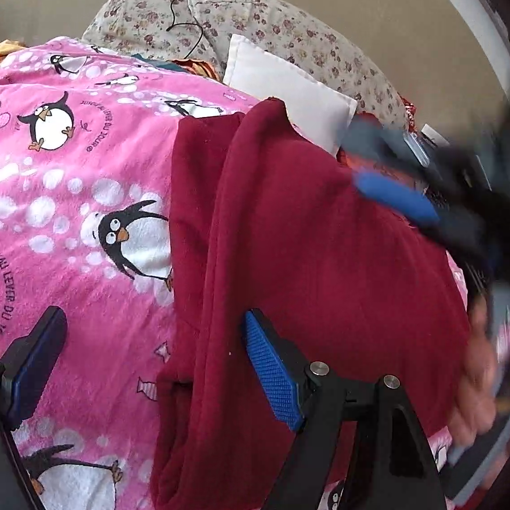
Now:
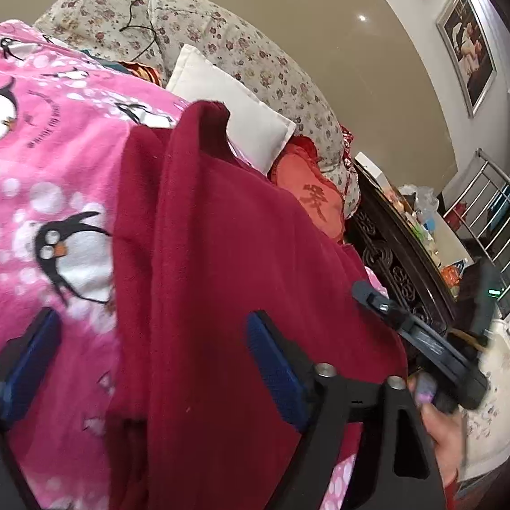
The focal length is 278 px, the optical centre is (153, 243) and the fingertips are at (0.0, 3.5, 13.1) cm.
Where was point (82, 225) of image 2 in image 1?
[141, 213]
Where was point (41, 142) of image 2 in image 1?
[98, 145]
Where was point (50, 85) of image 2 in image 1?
[101, 93]
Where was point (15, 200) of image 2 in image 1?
[80, 196]
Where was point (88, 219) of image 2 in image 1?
[146, 207]
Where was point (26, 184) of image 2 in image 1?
[88, 182]
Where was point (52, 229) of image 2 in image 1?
[114, 218]
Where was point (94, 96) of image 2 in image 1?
[144, 98]
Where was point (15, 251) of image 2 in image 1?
[83, 239]
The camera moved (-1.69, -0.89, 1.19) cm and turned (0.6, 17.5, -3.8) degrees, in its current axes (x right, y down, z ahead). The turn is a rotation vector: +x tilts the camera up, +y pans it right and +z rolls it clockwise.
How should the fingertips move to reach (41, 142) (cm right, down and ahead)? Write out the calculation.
In image 1: (98, 145)
Lens distortion: too large to triangulate
Depth by eye ≈ 13.7 cm
Right of the camera ≈ -6.2 cm
Down from the camera ≈ -5.6 cm
From the fingertips = (right, down, depth) - fingertips = (-6.2, -5.6, 13.7) - (0.0, 3.5, 13.1) = (-6.2, -9.1, 0.6) cm
Is that point where the fingertips would close? no
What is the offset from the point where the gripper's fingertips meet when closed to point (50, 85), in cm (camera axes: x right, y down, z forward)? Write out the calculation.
In image 1: (101, 93)
Lens distortion: too large to triangulate
Depth by eye ≈ 16.2 cm
Right of the camera ≈ -7.2 cm
Down from the camera ≈ -11.1 cm
From the fingertips = (right, down, depth) - fingertips = (-7.2, -11.1, 16.2) - (0.0, 3.5, 13.1) = (-7.2, -14.6, 3.1) cm
Is that point where the fingertips would close? no
